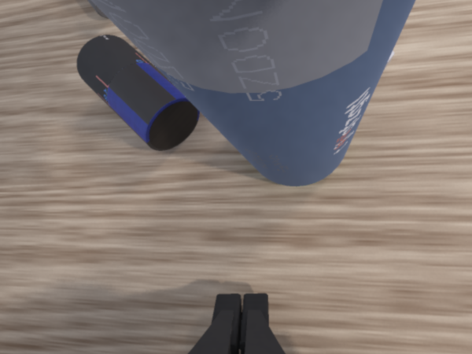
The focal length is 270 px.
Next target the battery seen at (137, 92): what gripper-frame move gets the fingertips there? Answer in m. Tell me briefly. Approximately 0.050 m left, 0.090 m up and 0.041 m forward.
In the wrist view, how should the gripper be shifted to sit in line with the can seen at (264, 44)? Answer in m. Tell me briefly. It needs 0.009 m right and 0.105 m up.
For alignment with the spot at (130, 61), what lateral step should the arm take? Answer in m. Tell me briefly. About 0.057 m left, I think.
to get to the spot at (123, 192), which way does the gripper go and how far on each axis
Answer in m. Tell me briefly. 0.071 m left, 0.034 m up and 0.048 m forward to reach the spot at (123, 192).
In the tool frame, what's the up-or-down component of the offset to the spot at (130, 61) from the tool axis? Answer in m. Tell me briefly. Just 0.103 m up.
